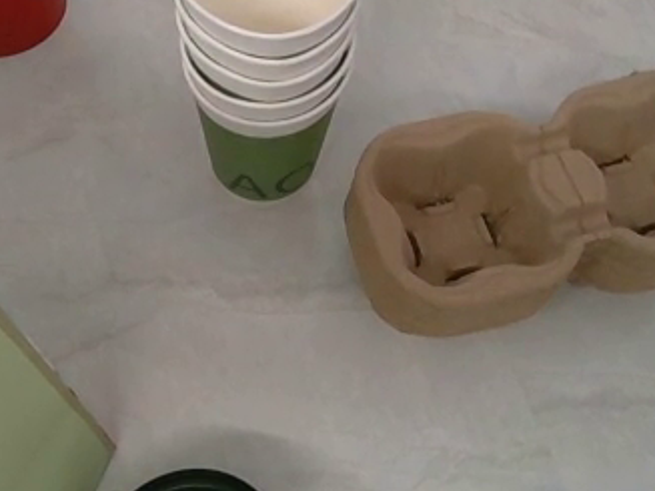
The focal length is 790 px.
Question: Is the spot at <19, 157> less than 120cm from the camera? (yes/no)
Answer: yes

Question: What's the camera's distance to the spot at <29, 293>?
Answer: approximately 44.8cm

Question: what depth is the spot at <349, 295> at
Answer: approximately 46.8cm

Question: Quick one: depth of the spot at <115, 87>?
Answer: approximately 51.9cm

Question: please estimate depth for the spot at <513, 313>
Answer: approximately 40.5cm

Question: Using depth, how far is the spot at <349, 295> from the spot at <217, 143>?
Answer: approximately 11.9cm

